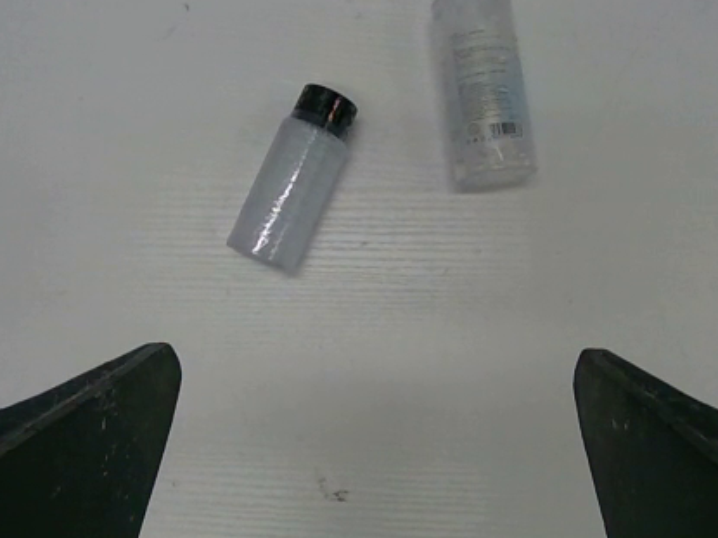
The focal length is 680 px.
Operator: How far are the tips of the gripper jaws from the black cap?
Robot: 207 millimetres
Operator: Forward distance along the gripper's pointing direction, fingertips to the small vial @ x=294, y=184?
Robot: 160 millimetres
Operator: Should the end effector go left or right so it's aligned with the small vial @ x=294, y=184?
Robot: left
